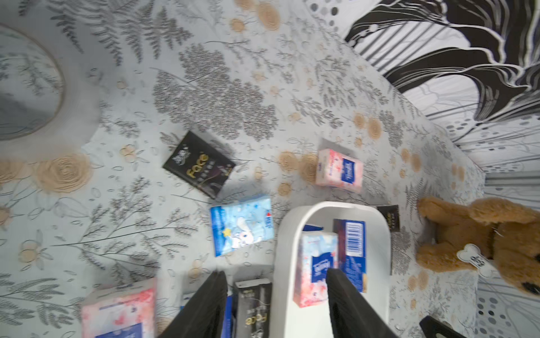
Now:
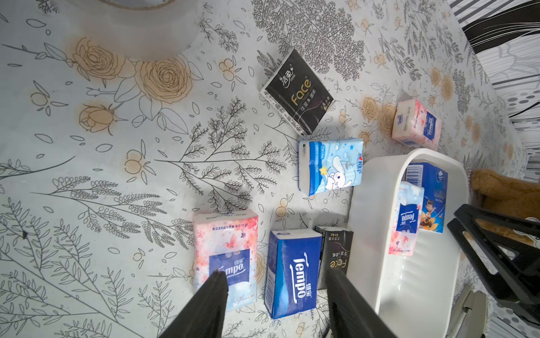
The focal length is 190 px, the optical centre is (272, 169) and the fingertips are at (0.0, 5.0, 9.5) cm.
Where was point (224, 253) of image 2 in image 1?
[112, 331]
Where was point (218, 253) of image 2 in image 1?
[105, 332]
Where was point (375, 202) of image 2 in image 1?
[284, 255]
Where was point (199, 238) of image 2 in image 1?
[84, 320]
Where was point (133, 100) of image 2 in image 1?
[29, 196]
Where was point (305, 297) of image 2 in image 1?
out of view
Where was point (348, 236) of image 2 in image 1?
[267, 289]
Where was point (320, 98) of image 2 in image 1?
[221, 166]
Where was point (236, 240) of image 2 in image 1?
[127, 315]
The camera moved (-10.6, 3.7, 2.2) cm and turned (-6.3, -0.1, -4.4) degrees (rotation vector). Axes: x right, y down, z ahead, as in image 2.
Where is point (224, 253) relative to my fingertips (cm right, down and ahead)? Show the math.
In image 1: (112, 331)
Lens distortion: small
With the camera's turn undone = (112, 331) rotated by (6.3, 0.1, 4.4) degrees = (115, 286)
Shift in x = 115 - 224 = -109 px
Pixels from centre = 115 - 272 = -157 px
Depth = (focal length * move right - pixels from centre * move ahead) / shift = (190 * (-10.6) - (-157) * 2.2) / (-109) = (-2014 - (-345.4)) / (-109) = -1668.6 / (-109) = 15.3 cm
Right of the camera ≈ -3.9 cm
Down from the camera ≈ 6.2 cm
Offset = (right, down, depth) - fingertips = (-3.9, 6.2, 15.3) - (0.0, 5.0, 9.5) = (-3.9, 1.2, 5.8) cm
Between the fingers? no
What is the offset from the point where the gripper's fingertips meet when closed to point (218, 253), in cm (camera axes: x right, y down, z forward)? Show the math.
In image 1: (105, 332)
Lens distortion: small
With the camera's turn undone = (105, 332) rotated by (6.3, 0.1, 4.4) degrees = (108, 287)
Shift in x = 108 - 218 = -110 px
Pixels from centre = 108 - 272 = -164 px
Depth = (focal length * move right - pixels from centre * move ahead) / shift = (190 * (-10.6) - (-164) * 2.2) / (-110) = (-2014 - (-360.8)) / (-110) = -1653.2 / (-110) = 15.0 cm
Right of the camera ≈ -4.3 cm
Down from the camera ≈ 6.1 cm
Offset = (right, down, depth) - fingertips = (-4.3, 6.1, 15.0) - (0.0, 5.0, 9.5) = (-4.3, 1.1, 5.5) cm
Between the fingers? no
